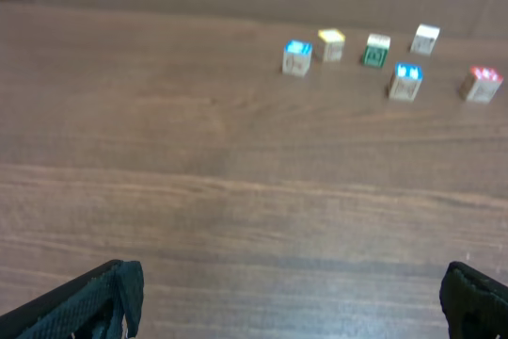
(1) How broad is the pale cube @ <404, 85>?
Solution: 3.4 cm
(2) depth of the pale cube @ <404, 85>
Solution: 35.4 cm
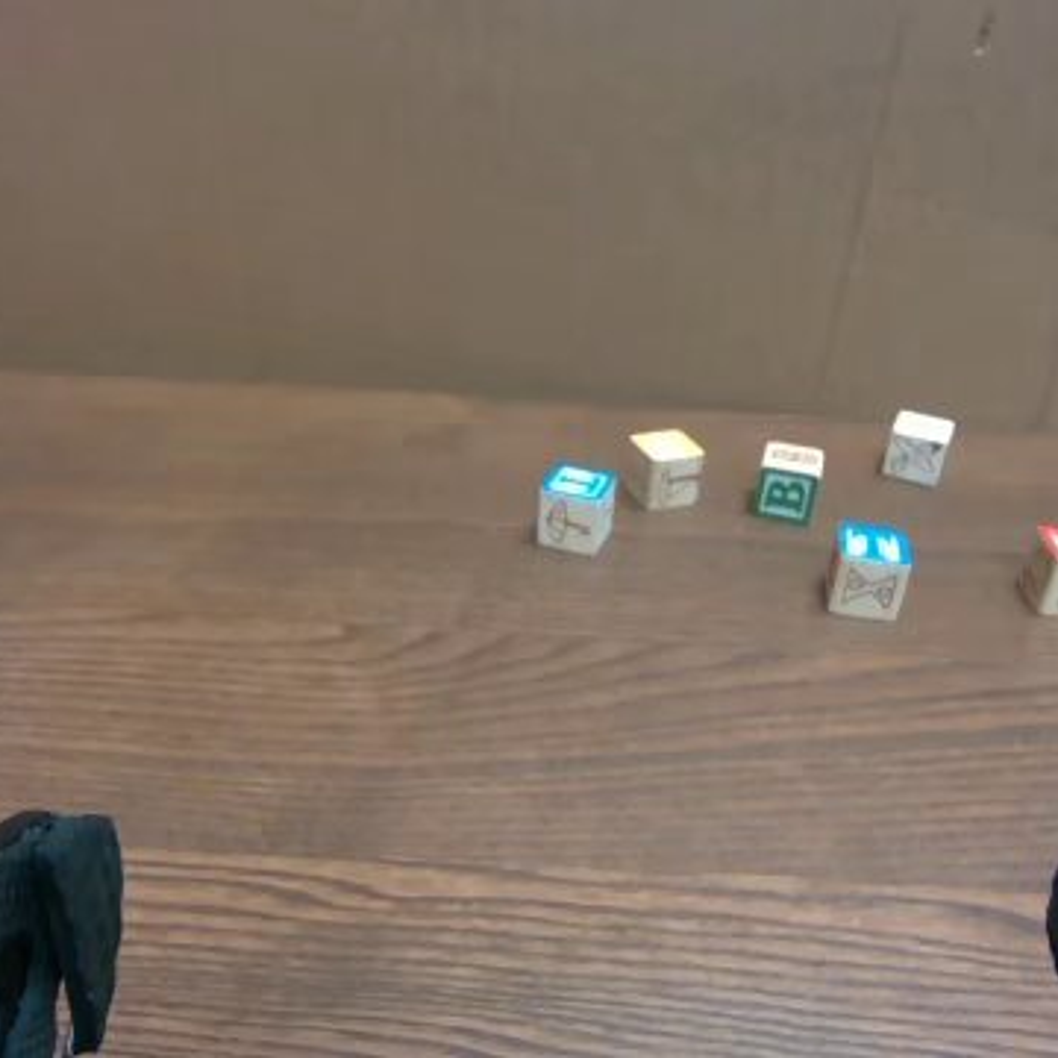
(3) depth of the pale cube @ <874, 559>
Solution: 40.8 cm
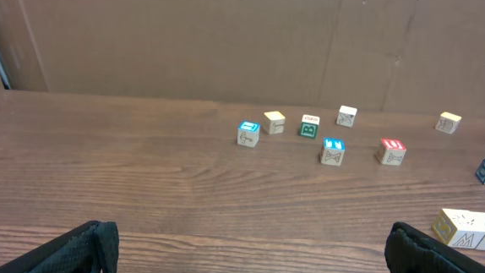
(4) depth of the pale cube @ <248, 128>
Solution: 44.6 cm
